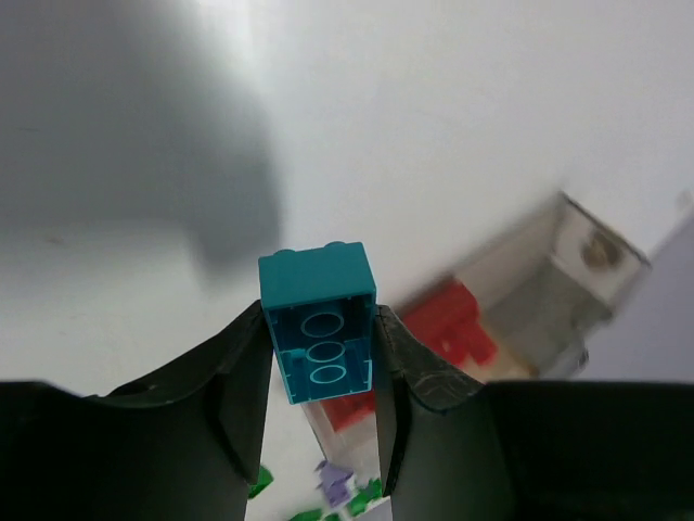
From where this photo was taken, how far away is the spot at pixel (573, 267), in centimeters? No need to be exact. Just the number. 33
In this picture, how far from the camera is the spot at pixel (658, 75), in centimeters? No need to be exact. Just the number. 25
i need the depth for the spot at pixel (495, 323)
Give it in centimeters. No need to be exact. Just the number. 33
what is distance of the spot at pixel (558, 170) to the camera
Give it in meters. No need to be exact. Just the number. 0.27
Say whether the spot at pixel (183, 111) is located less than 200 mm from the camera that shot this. yes
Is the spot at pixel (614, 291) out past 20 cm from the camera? yes
